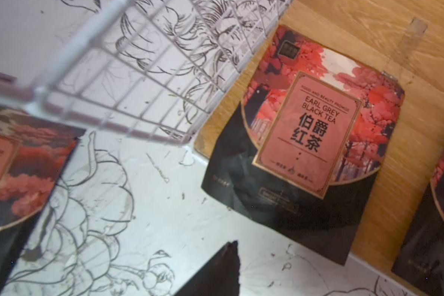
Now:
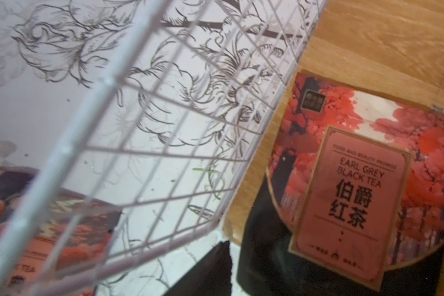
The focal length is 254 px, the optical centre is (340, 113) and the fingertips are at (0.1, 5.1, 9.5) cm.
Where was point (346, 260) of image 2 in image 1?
[300, 174]
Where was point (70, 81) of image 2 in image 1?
out of view
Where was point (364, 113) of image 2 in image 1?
[329, 66]
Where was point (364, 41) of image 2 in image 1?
[337, 13]
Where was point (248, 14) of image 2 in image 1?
out of view
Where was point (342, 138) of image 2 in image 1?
[309, 81]
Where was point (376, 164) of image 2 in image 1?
[334, 105]
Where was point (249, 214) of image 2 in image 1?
[220, 132]
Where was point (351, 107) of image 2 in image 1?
[319, 60]
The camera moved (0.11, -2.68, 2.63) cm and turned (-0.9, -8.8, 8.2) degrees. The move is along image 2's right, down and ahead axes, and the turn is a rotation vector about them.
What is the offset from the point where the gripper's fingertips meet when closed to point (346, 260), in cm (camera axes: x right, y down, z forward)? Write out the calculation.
Same point in image 1: (300, 174)
Lens distortion: small
Without the rotation = (300, 174) rotated by (0.9, 8.8, -8.2) degrees = (348, 171)
Disparity in y = 171 − 260 = -89 px
Pixels from centre = 171 − 113 = 58 px
Depth = (focal length × move down − pixels from centre × move ahead) ÷ disparity = (254 × (-2.68) − 58 × 2.63) ÷ (-89) = (-680.72 − 152.54) ÷ (-89) = -833.26 ÷ (-89) = 9.4 cm
Right of the camera ≈ 0.2 cm
Down from the camera ≈ 5.1 cm
Offset = (right, down, depth) − fingertips = (0.2, 5.1, 9.4) − (0.1, 5.1, 9.5) = (0.1, 0.0, -0.1) cm
Between the fingers? yes
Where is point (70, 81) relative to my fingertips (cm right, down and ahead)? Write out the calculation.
Same point in image 1: out of view, so can't triangulate
Depth ≈ 14.7 cm
Right of the camera ≈ -15.7 cm
Down from the camera ≈ -1.7 cm
Offset = (right, down, depth) − fingertips = (-15.7, -1.7, 14.7) − (0.1, 5.1, 9.5) = (-15.8, -6.8, 5.2) cm
Between the fingers? no
